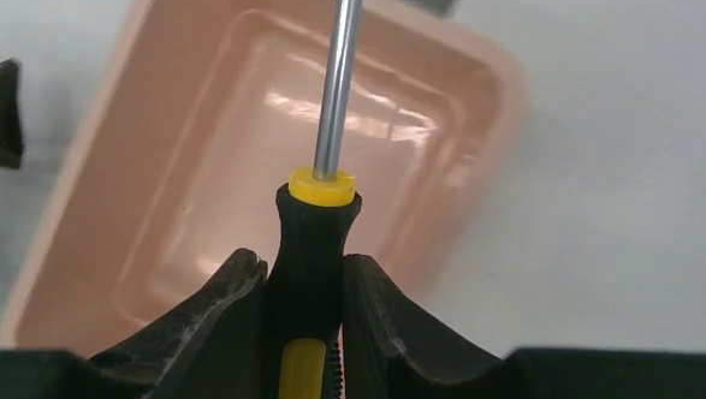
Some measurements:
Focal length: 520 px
Next: the surface at (235, 173) or the surface at (344, 290), which is closer to the camera?
The surface at (344, 290)

Could you check which is nearer to the camera, the metal shaft at (339, 40) or the surface at (136, 177)?
The metal shaft at (339, 40)

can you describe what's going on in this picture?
a black gripper is holding a screwdriver-like tool by its black and yellow handle, with the metal shaft pointing up toward the top of the view. behind it there's a blurry, empty-looking pinkish tray on a pale grey surface. a bit of something dark pokes in at the left edge.

Looking at this photo, would you say the surface at (45, 152) is nearer to the camera than the surface at (265, 341)?
No

Tell me the distance from the viewpoint to the surface at (224, 60). In cm, please. Round it.
39 centimetres

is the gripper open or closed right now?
closed around a tool's handle

